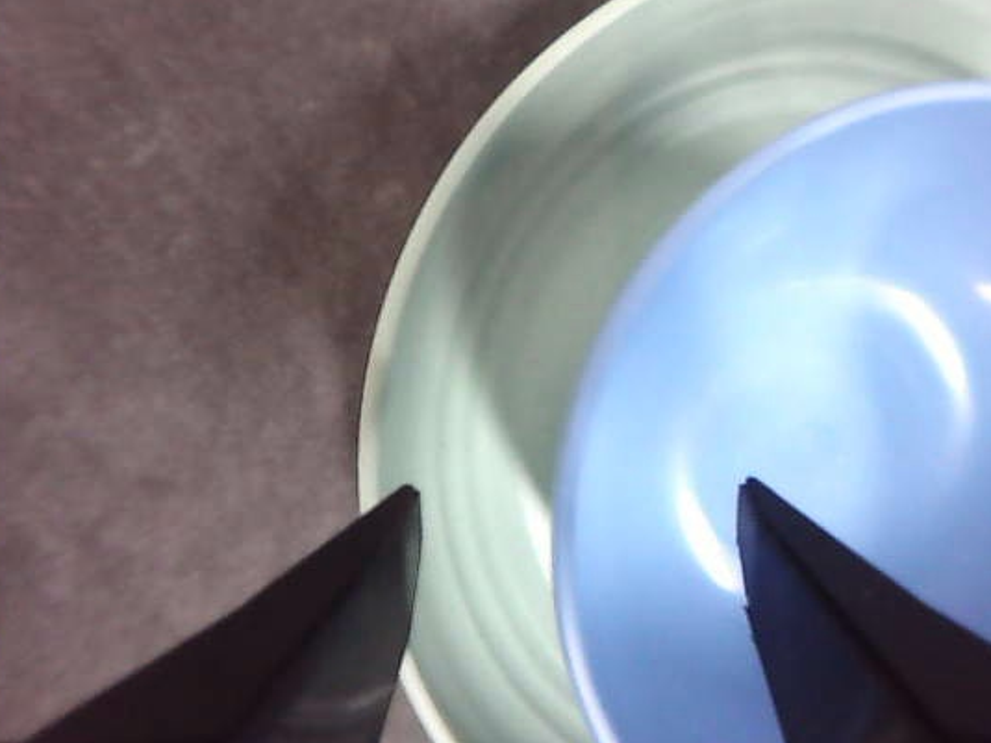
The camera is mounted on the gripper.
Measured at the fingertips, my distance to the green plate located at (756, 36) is 10.3 centimetres.
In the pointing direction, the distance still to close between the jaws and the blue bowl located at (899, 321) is 6.2 centimetres.
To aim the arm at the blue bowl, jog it 6.6 centimetres to the right and 0.5 centimetres up.
